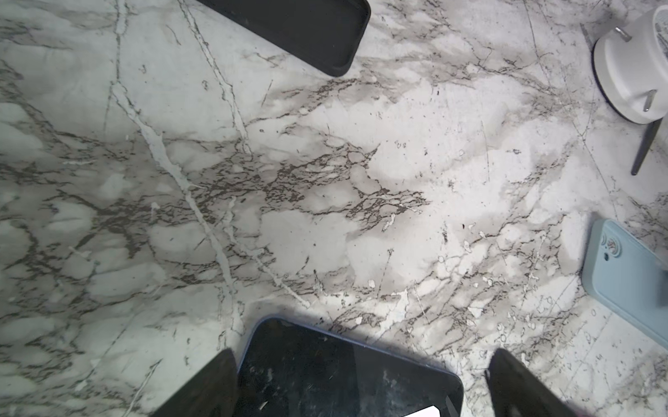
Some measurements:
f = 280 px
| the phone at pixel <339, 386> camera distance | 167 mm |
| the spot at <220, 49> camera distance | 198 mm |
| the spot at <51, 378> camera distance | 147 mm |
